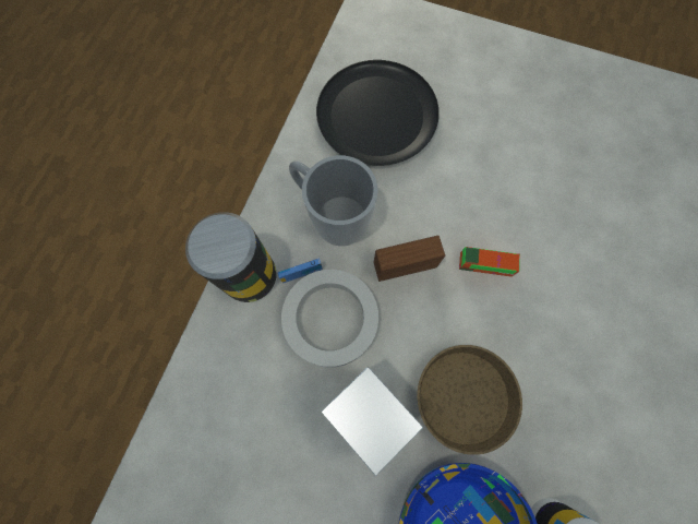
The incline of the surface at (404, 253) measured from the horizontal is 0 degrees.
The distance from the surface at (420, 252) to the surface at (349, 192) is 12 cm.
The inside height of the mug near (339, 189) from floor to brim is 8 cm.
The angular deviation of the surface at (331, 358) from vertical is 90 degrees.
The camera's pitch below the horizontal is 74 degrees.
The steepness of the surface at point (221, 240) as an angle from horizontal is 0 degrees.
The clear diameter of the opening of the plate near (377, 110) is 16 cm.
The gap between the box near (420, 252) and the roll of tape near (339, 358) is 2 cm.
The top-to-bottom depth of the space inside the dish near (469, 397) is 2 cm.
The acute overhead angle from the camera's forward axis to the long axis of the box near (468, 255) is 80 degrees.
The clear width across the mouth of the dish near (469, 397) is 10 cm.
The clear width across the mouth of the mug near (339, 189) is 7 cm.
